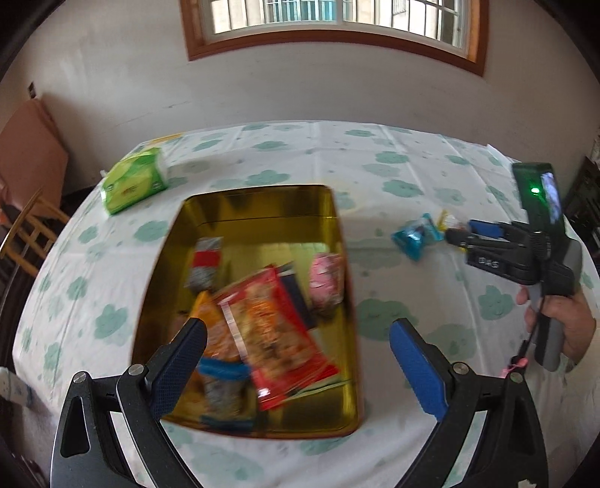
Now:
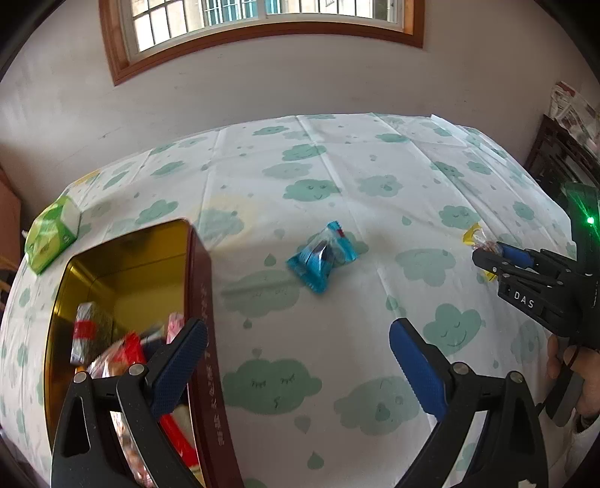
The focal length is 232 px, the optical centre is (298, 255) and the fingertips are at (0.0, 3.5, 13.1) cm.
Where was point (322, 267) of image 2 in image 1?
[420, 241]
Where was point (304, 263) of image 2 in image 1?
[405, 238]
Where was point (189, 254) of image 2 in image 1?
[337, 212]
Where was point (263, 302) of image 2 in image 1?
[375, 260]
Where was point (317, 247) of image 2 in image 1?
[418, 228]
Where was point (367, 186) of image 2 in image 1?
[441, 194]
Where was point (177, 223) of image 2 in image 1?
[317, 187]
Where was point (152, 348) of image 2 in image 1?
[289, 280]
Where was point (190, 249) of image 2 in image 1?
[336, 208]
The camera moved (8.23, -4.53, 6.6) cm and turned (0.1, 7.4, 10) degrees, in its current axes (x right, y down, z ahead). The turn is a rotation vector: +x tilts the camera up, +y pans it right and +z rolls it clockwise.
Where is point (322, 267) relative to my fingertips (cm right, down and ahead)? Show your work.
Same point in image 1: (420, 241)
Lens distortion: too large to triangulate
Depth by eye: about 18.3 cm
Right of the camera = (x - centre x) * depth / focal length = (322 - 298) * 18.3 / 232 = 1.9 cm
Down from the camera = (y - centre y) * depth / focal length = (267 - 255) * 18.3 / 232 = 0.9 cm
Offset = (right, down, depth) - fingertips = (1.9, 0.9, 18.3) - (0.0, 3.5, 13.1) = (1.9, -2.6, 5.2) cm
Between the fingers? no
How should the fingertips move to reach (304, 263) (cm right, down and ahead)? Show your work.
Same point in image 1: (405, 238)
Lens distortion: too large to triangulate
Depth by eye: about 19.3 cm
Right of the camera = (x - centre x) * depth / focal length = (304 - 298) * 19.3 / 232 = 0.5 cm
Down from the camera = (y - centre y) * depth / focal length = (263 - 255) * 19.3 / 232 = 0.7 cm
Offset = (right, down, depth) - fingertips = (0.5, 0.7, 19.3) - (0.0, 3.5, 13.1) = (0.5, -2.8, 6.2) cm
Between the fingers? no
